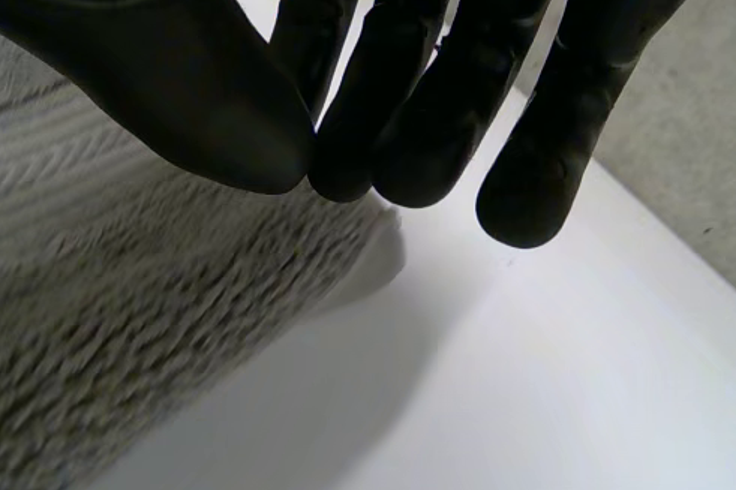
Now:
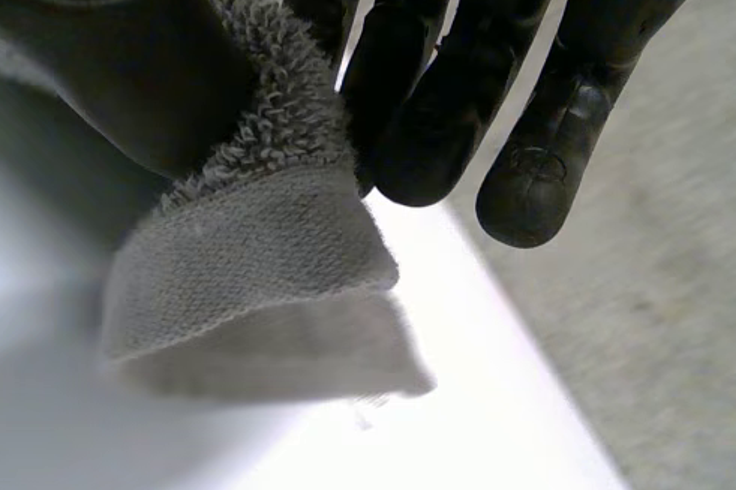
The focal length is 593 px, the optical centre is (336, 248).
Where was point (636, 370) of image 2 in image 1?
out of view
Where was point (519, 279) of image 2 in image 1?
[647, 170]
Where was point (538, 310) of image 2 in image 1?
[682, 203]
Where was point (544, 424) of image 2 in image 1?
out of view
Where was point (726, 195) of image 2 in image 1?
out of view
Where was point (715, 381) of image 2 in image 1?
out of view
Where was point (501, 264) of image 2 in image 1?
[619, 157]
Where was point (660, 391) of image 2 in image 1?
out of view
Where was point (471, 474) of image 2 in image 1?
[690, 411]
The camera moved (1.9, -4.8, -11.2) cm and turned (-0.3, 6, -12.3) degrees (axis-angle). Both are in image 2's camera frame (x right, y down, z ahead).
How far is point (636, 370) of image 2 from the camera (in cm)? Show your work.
Same point in image 1: out of view, so can't triangulate
Depth ≈ 56.6 cm
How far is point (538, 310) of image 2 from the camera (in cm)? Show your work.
Same point in image 1: (682, 203)
Lens distortion: small
With the camera's turn undone = (682, 203) rotated by (0.3, -6, 12.3) degrees = (606, 267)
Disparity in x = 606 - 538 = 68 px
Pixels from centre = 606 - 336 = 270 px
Depth = (focal length · move right - pixels from centre · move ahead) / disparity = (593 · 1.9 - 270 · (-11.2)) / 68 = (1126.7 - (-3024)) / 68 = 4150.7 / 68 = 61.0 cm
